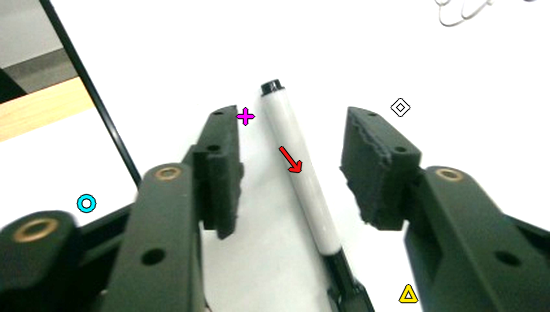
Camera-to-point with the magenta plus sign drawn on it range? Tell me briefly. Maybe 116 mm.
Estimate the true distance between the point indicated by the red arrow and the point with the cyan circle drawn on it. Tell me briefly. About 212 mm.
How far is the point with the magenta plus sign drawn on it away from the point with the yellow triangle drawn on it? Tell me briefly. 119 mm
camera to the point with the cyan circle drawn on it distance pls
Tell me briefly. Depth: 238 mm.
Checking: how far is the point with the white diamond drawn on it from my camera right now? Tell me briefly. About 133 mm.
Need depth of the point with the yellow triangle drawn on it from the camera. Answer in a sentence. It's 141 mm away.
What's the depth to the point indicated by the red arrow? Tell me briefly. 118 mm or so.
